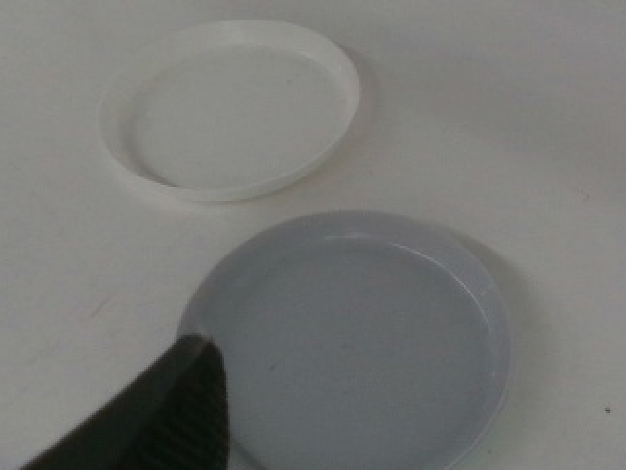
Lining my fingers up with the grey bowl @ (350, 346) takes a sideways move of 30 mm left.
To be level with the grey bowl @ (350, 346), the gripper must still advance 328 mm.
